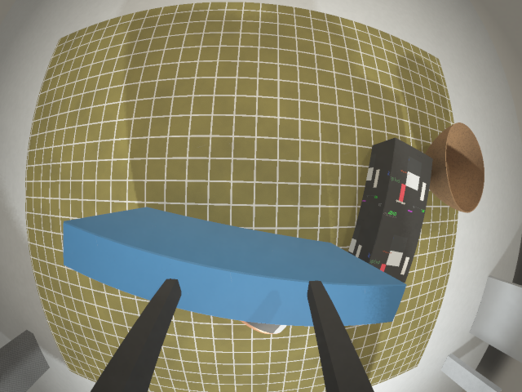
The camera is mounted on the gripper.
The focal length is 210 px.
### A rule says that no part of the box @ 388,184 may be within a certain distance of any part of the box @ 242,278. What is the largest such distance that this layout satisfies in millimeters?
30

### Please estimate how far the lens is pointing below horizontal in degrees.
84

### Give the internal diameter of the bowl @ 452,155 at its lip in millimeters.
138

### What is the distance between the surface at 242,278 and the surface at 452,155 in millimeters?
420

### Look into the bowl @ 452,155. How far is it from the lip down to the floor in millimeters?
70

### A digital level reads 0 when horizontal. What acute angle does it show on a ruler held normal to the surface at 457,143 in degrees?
23

